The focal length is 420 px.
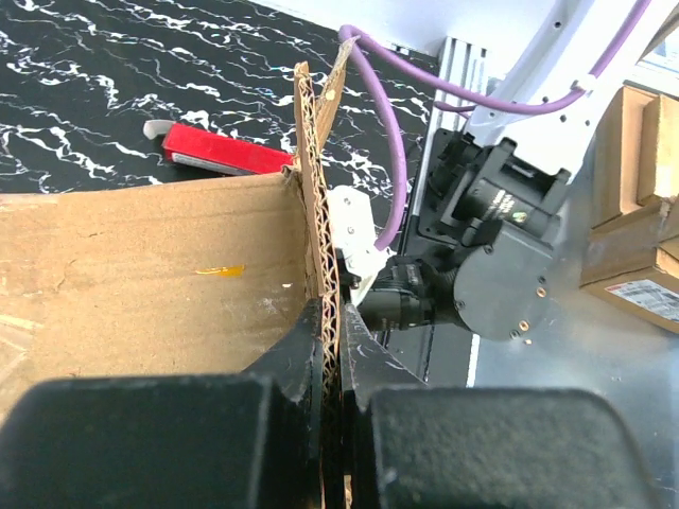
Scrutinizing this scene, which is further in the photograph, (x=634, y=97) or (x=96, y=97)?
(x=634, y=97)

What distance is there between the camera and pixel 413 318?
304mm

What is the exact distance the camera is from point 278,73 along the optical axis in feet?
2.228

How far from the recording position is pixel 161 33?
0.668 m

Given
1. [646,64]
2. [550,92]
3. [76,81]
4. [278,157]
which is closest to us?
[550,92]

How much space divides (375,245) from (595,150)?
0.689m

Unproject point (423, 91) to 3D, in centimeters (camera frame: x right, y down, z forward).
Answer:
(14.4, -29.0, 71.7)

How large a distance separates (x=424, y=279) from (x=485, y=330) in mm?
72

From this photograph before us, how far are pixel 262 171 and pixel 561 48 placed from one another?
0.384 metres

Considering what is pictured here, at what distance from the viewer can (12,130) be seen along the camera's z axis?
0.575 metres

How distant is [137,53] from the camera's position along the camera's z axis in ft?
2.129

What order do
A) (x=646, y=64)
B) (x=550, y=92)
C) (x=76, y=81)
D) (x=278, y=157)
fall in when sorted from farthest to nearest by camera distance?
(x=646, y=64) → (x=76, y=81) → (x=278, y=157) → (x=550, y=92)

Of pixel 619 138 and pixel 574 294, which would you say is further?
pixel 619 138

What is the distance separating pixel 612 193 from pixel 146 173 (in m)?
0.714

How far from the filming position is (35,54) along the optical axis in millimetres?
619

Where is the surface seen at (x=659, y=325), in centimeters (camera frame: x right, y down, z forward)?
(49.3, 10.3, 63.3)

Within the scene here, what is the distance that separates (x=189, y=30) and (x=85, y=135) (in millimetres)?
249

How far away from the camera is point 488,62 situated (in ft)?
2.512

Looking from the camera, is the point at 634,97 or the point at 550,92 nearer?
the point at 550,92

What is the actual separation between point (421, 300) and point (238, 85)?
52.4 cm

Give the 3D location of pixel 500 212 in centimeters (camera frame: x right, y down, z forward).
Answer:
(11.7, -3.4, 30.4)

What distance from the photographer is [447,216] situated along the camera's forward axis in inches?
12.26

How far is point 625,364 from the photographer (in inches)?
23.97
